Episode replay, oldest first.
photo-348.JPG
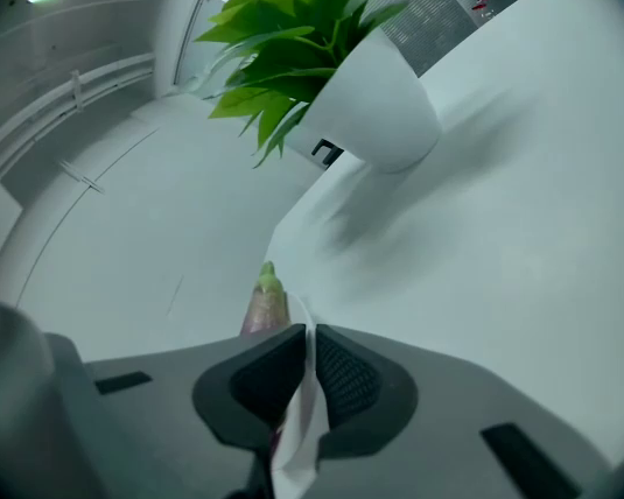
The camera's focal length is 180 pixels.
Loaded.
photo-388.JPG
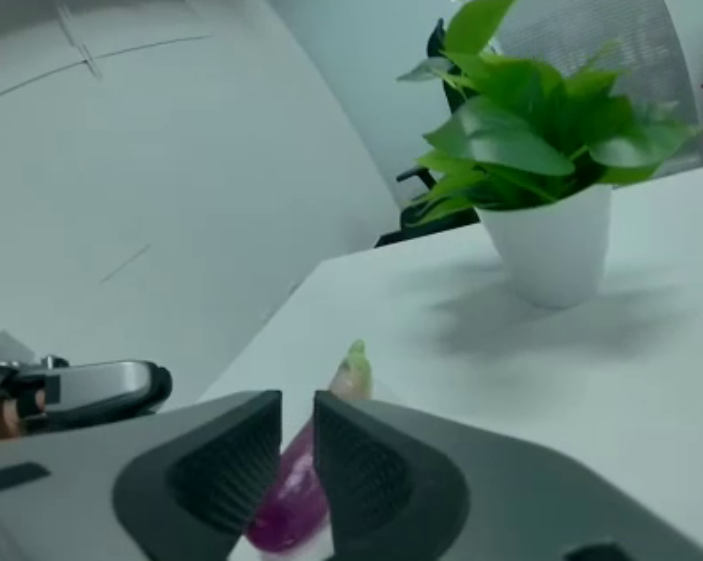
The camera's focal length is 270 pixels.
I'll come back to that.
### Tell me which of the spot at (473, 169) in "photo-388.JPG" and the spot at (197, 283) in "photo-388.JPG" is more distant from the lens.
spot at (197, 283) in "photo-388.JPG"

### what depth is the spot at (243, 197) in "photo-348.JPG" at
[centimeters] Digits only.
143.1

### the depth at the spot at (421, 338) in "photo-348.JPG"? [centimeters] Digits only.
7.6

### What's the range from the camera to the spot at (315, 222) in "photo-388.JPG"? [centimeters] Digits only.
166.2

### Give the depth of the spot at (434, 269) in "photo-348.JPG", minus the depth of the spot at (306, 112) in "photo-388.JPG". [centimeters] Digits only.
-160.0

